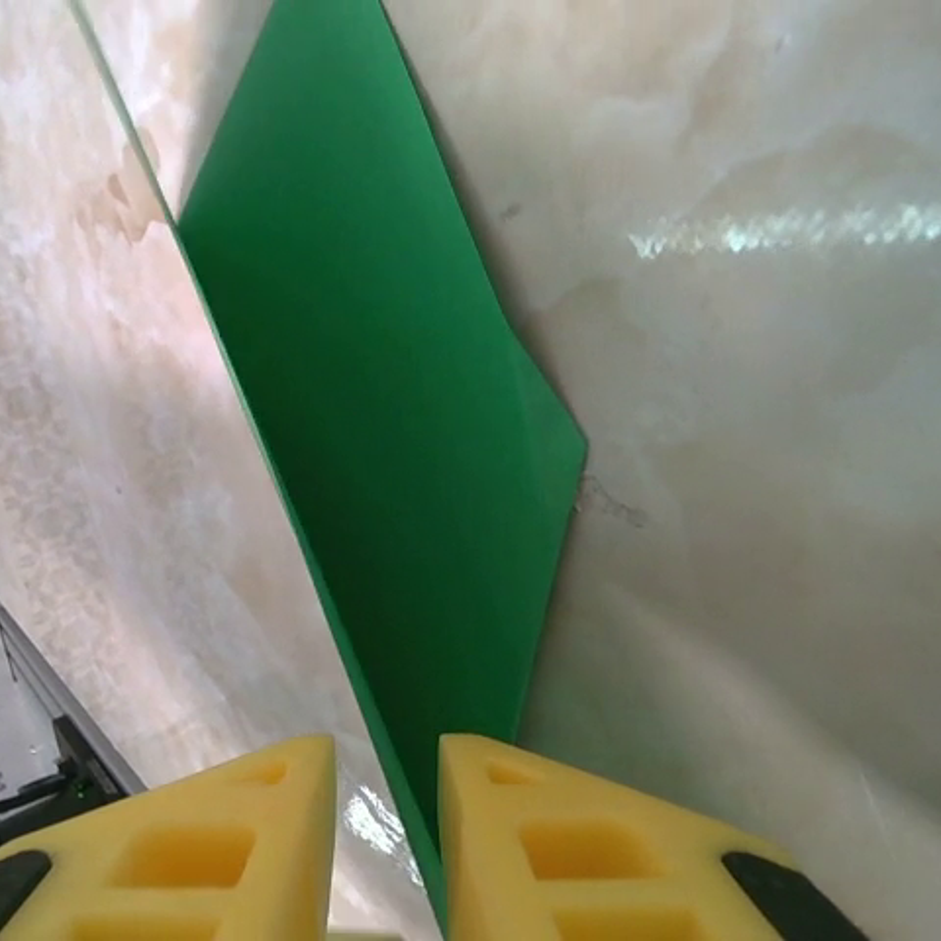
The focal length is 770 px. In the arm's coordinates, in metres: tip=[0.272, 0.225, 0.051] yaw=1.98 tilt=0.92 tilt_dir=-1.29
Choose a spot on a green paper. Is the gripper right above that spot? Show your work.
Green paper: pixel (426, 451)
Spot straight below the gripper: (604, 654)
Gap right in the picture ~ -0.039 m
Gap up in the picture ~ 0.023 m
Picture right, in the arm's axes = (cos(yaw), sin(yaw)) = (cos(1.98), sin(1.98)) = (-0.398, 0.917)
Picture up, in the arm's axes = (-sin(yaw), cos(yaw)) = (-0.917, -0.398)
Move = gap right * picture right + gap up * picture up = -0.039 * (-0.398, 0.917) + 0.023 * (-0.917, -0.398) = (-0.006, -0.045) m
Target = tip + move = (0.272, 0.225) + (-0.006, -0.045) = (0.266, 0.180) m
Distance to move = sqrt((-0.006)**2 + (-0.045)**2) = 0.045 m
Lined up (within 0.02 m)? 0.045 >= 0.02, so no
